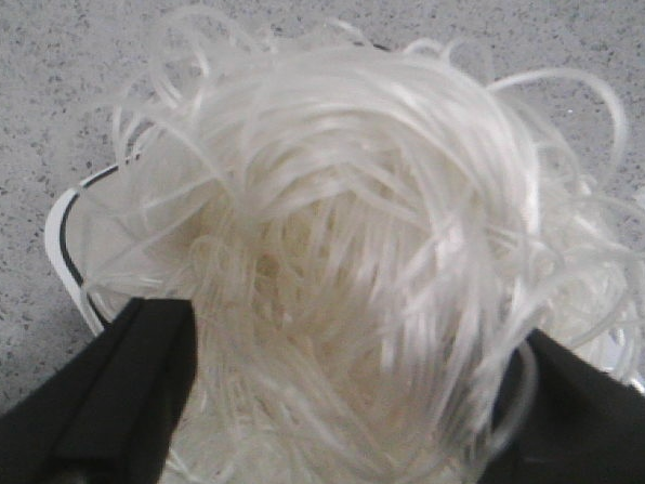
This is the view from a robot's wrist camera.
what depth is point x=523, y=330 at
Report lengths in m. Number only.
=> 0.099
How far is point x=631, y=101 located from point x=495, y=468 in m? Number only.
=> 0.240
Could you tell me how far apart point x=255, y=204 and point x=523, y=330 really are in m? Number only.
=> 0.059
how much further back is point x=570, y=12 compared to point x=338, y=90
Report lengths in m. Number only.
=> 0.153
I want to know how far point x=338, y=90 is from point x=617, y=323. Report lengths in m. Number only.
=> 0.146
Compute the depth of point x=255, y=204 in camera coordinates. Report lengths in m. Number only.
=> 0.116
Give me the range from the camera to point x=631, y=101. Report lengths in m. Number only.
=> 0.264
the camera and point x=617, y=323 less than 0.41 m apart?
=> Yes.
